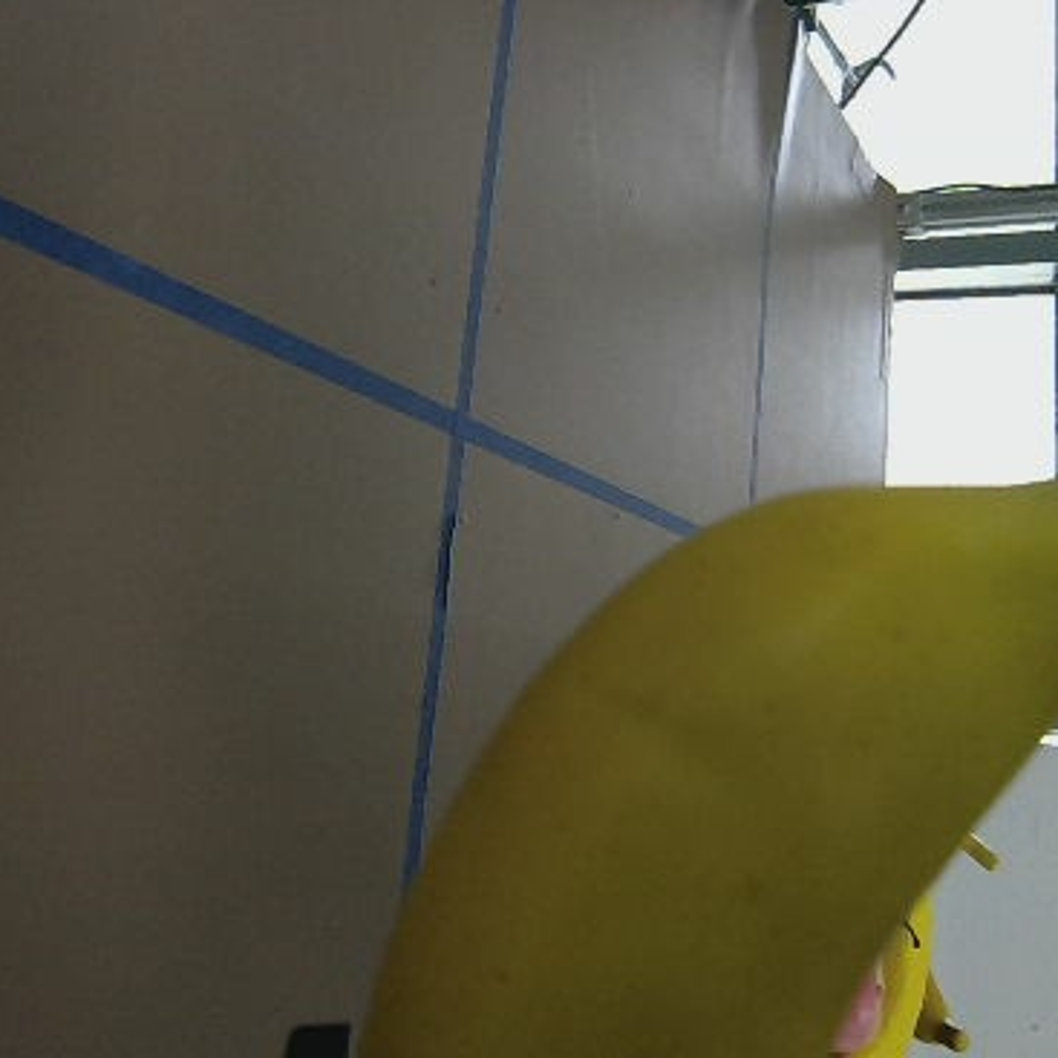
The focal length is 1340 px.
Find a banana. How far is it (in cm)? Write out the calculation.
Pixel: (701, 820)
Opposite edges: (658, 560), (936, 872)
Apparent span = √((936 − 658)² + (872 − 560)²) = 418 px
Actual span ≈ 5.0 cm
Distance from the camera = focal length × actual span ÷ apparent span = 1340 × 5.0 ÷ 418 = 16.0 cm
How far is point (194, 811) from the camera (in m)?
0.412
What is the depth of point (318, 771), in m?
0.468
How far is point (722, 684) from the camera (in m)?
0.160
